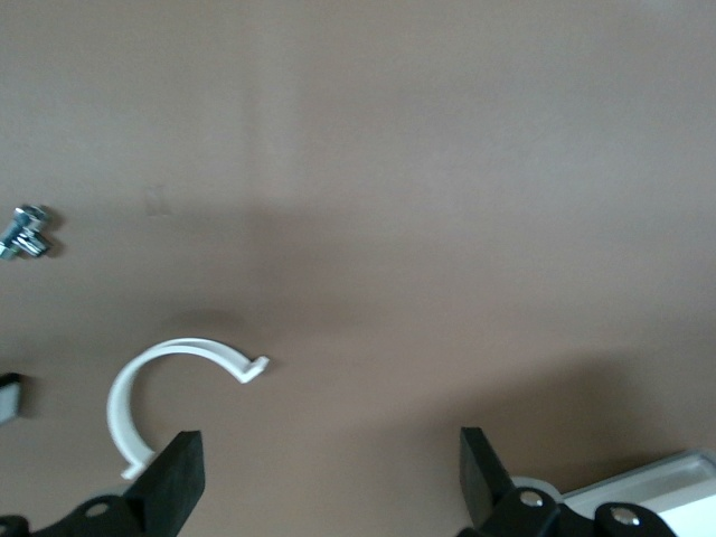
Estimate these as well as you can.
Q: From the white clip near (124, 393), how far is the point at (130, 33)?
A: Straight line: 35.3 centimetres.
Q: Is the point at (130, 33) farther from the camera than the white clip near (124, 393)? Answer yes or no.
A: no
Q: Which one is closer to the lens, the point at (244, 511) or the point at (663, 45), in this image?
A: The point at (663, 45) is in front.
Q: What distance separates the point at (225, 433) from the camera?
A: I'd estimate 47.6 centimetres.
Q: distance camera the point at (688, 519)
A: 44.6 centimetres.
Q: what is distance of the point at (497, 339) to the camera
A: Roughly 45.9 centimetres.
